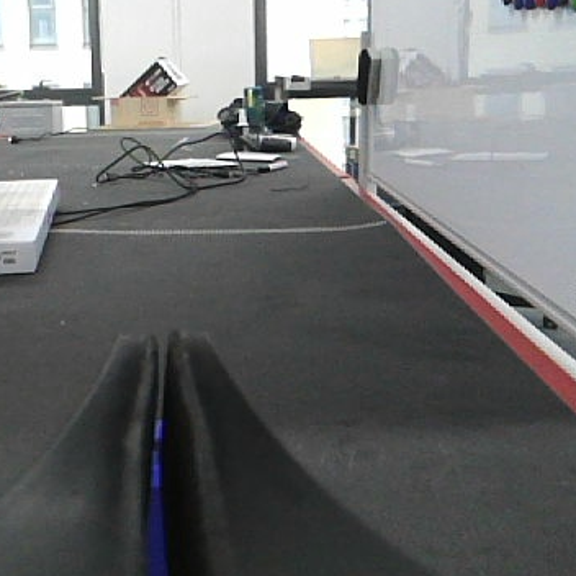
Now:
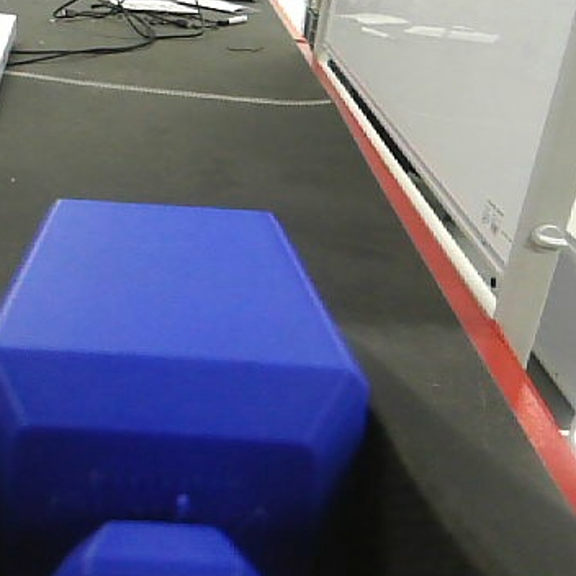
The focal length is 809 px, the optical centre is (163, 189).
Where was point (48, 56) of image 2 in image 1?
[92, 213]
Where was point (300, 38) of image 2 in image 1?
[343, 174]
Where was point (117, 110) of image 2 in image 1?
[165, 252]
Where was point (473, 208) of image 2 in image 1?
[563, 295]
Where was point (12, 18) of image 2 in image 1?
[54, 182]
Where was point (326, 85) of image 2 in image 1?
[378, 210]
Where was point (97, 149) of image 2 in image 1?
[148, 287]
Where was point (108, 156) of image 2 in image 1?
[160, 292]
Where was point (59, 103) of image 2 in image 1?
[106, 252]
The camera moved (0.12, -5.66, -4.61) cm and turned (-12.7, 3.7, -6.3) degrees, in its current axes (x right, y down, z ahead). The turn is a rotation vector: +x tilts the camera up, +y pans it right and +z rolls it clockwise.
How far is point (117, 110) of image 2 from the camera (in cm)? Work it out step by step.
Match in image 1: (165, 252)
Lens distortion: small
Corrected for the turn = (165, 252) rotated by (12.7, -3.7, 6.3) degrees = (115, 69)
Shift in y = 69 - 110 = -41 px
Pixels from centre = 69 - 189 = -120 px
Depth = (focal length * move down - pixels from centre * move ahead) / shift = (809 * (-5.66) - (-120) * (-4.61)) / (-41) = (-4578.94 - 553.2) / (-41) = -5132.14 / (-41) = 125.2 cm
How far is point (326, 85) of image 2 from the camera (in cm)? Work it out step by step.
Match in image 1: (378, 210)
Lens distortion: small
Corrected for the turn = (378, 210) rotated by (12.7, -3.7, 6.3) degrees = (332, 51)
Shift in y = 51 - 85 = -34 px
Pixels from centre = 51 - 189 = -138 px
Depth = (focal length * move down - pixels from centre * move ahead) / shift = (809 * (-5.66) - (-138) * (-4.61)) / (-34) = (-4578.94 - 636.18) / (-34) = -5215.12 / (-34) = 153.4 cm
